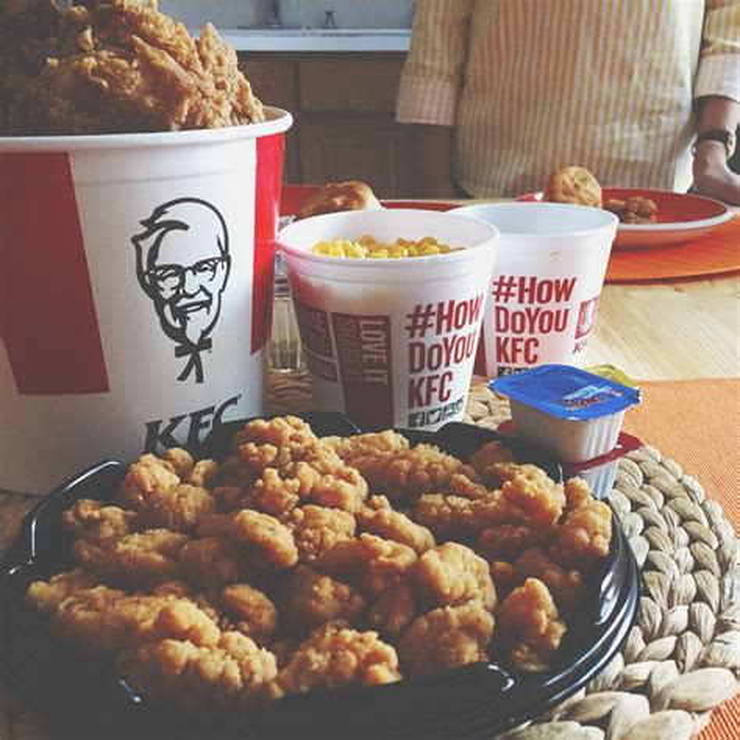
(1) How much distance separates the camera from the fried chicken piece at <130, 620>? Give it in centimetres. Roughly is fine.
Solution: 45 centimetres
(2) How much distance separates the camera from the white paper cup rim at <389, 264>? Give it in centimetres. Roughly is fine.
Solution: 59 centimetres
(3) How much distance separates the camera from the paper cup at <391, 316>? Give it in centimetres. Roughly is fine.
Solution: 60 centimetres
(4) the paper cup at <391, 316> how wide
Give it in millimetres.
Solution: 98 millimetres
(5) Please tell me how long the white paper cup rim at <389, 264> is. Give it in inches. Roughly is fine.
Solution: 4 inches
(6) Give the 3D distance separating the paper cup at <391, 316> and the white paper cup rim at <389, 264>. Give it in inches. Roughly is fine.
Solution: 1 inch
